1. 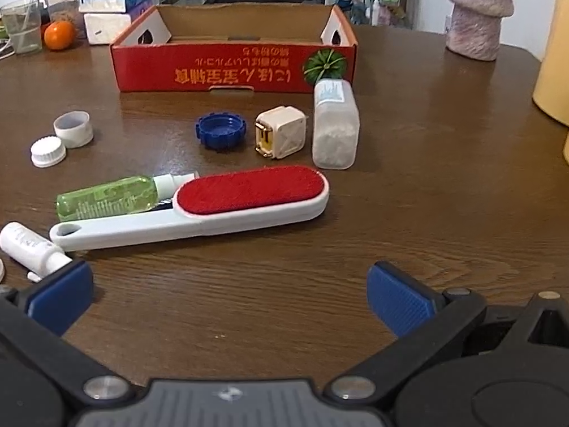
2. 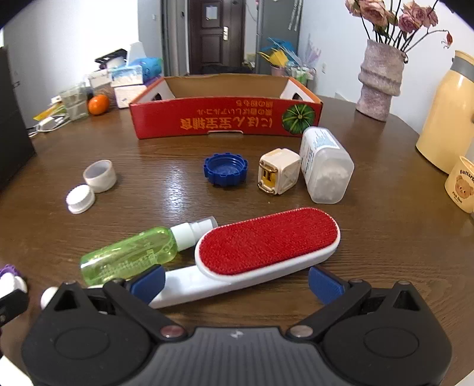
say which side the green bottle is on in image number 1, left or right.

Left.

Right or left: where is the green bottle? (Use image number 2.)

Left.

